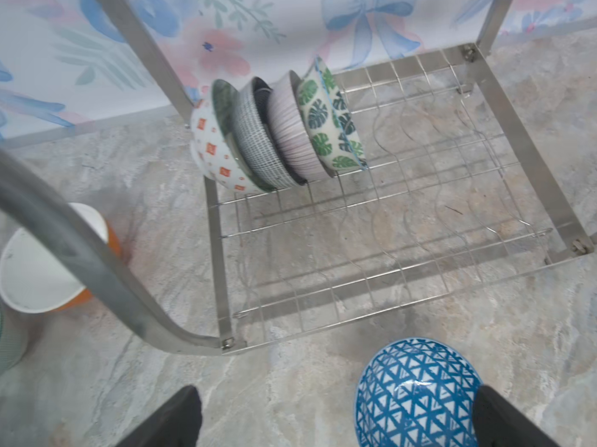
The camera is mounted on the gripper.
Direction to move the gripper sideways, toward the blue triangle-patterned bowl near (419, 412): right.
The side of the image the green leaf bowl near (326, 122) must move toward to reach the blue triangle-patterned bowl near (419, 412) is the right.
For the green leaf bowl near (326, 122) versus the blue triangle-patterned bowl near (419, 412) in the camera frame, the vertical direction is up.
